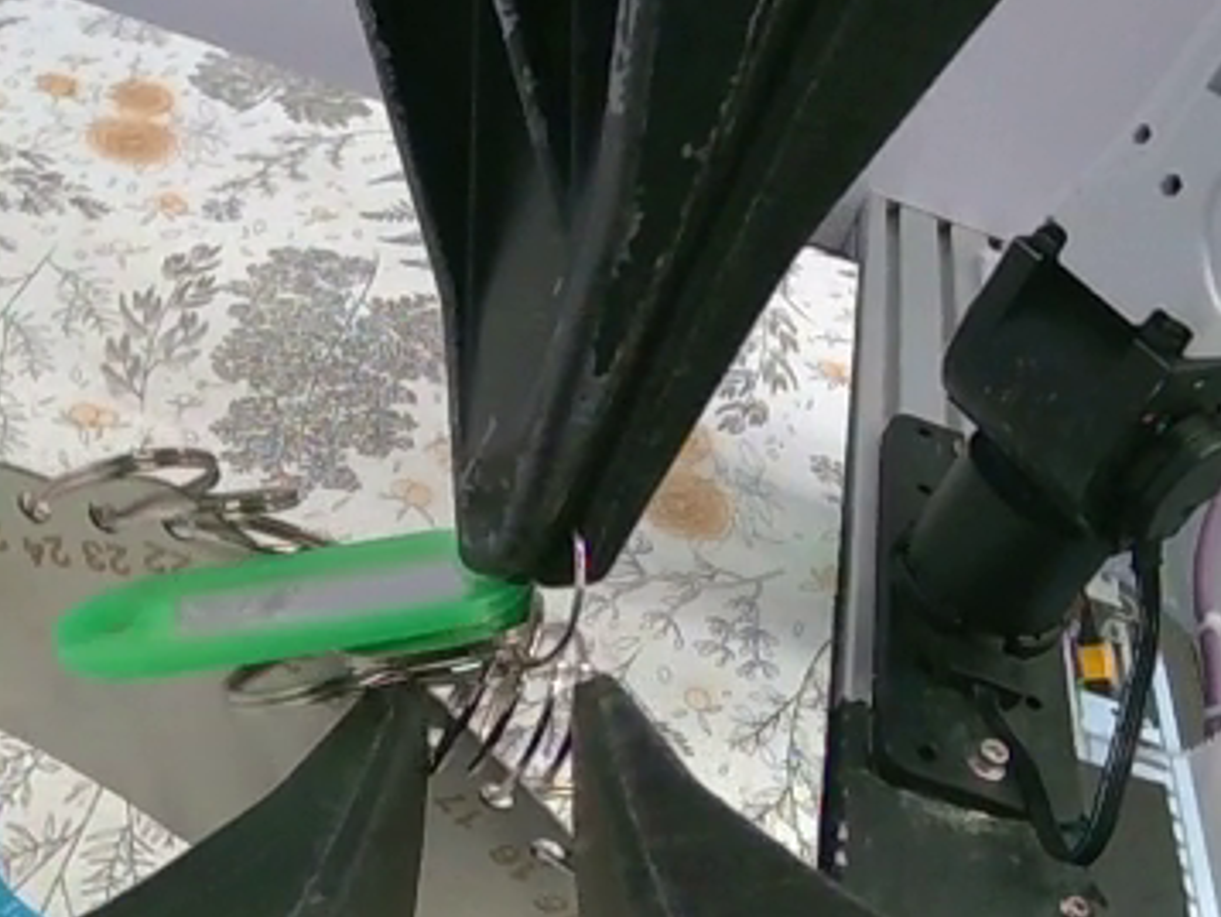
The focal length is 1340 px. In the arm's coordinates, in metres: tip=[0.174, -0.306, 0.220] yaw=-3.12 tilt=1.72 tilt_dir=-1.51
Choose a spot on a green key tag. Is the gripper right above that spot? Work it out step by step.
Green key tag: pixel (398, 597)
Spot straight below the gripper: (490, 697)
Offset right in the image ≈ -0.013 m
Offset up in the image ≈ -0.004 m
Image right, in the arm's axes = (cos(yaw), sin(yaw)) = (cos(-3.12), sin(-3.12)) = (-1.000, -0.022)
Image up, in the arm's axes = (-sin(yaw), cos(yaw)) = (0.022, -1.000)
Move = offset right × image right + offset up × image up = -0.013 × (-1.000, -0.022) + (-0.004) × (0.022, -1.000) = (0.013, 0.004) m
Goal = tip + move = (0.174, -0.306) + (0.013, 0.004) = (0.187, -0.302) m
Distance to move = √(0.013² + 0.004²) = 0.014 m
Lined up (within 0.02 m)? 0.014 < 0.02, so yes
